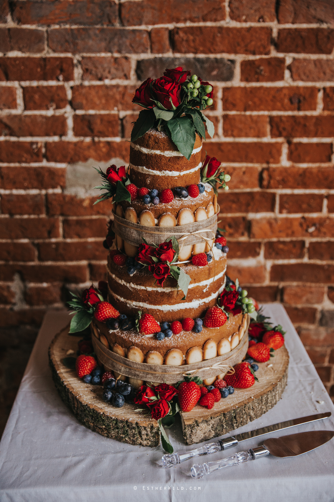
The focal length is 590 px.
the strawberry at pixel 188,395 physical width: 0.038 m
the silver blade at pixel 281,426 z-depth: 1.052 m
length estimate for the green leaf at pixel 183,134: 0.070 m
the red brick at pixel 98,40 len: 0.220 m
